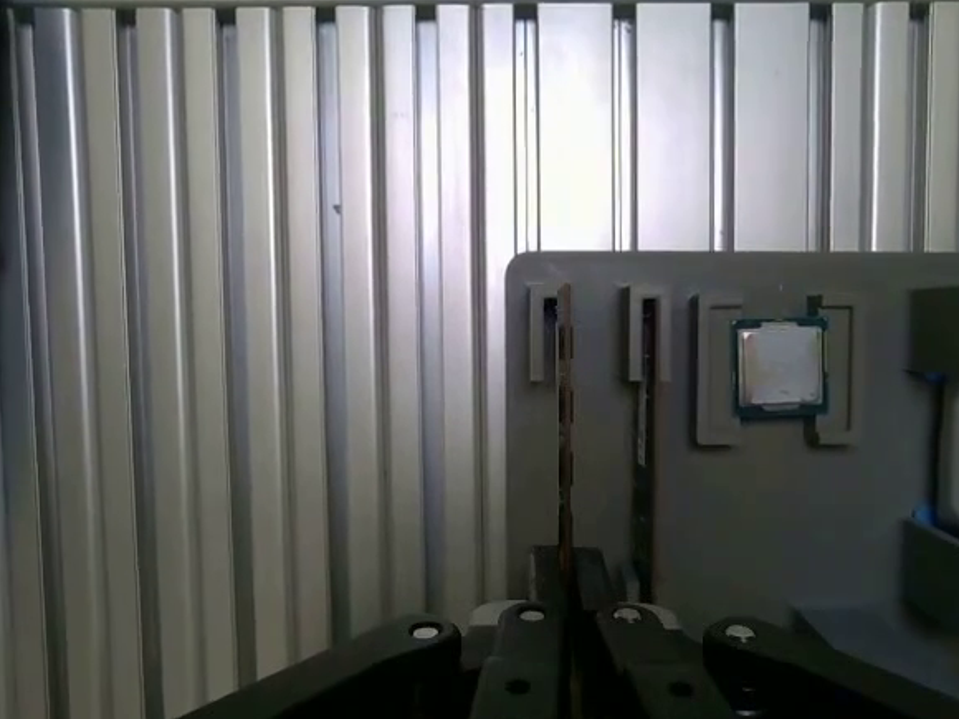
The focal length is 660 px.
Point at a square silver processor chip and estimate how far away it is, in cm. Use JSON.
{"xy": [779, 359], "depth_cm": 24.6}
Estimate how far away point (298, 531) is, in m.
0.268
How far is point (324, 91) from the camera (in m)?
0.259
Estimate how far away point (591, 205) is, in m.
0.260
